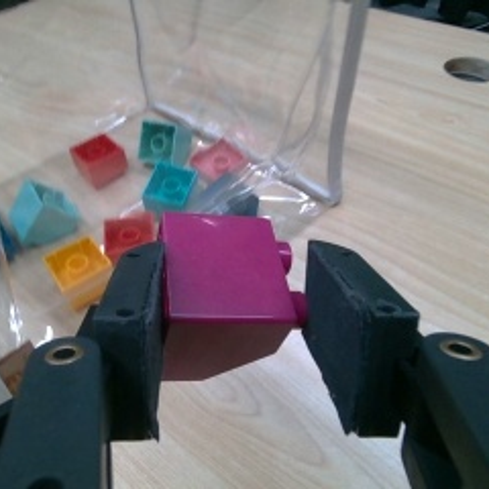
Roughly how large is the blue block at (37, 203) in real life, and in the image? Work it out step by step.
Actual size ≈ 4.2 cm
Edge pixels: (27, 182), (55, 239)
Size in the image = sqrt((55 - 27)^2 + (239 - 182)^2) = 64 px
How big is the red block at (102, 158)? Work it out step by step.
Actual size ≈ 3.5 cm
Edge pixels: (80, 170), (122, 149)
Size in the image = sqrt((122 - 80)^2 + (170 - 149)^2) = 47 px
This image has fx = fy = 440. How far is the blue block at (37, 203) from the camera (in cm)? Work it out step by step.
Distance = focal length * actual size / size in the image = 440 * 4.2 / 64 = 28.9 cm
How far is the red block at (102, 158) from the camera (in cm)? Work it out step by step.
Distance = focal length * actual size / size in the image = 440 * 3.5 / 47 = 32.8 cm
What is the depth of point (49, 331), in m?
0.256
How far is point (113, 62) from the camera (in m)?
0.474
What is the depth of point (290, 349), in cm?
23.9
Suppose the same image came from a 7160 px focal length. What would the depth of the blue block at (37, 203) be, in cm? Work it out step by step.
Distance = focal length * actual size / size in the image = 7160 * 4.2 / 64 = 469.9 cm
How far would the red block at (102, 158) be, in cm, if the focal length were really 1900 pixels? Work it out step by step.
Distance = focal length * actual size / size in the image = 1900 * 3.5 / 47 = 141.5 cm
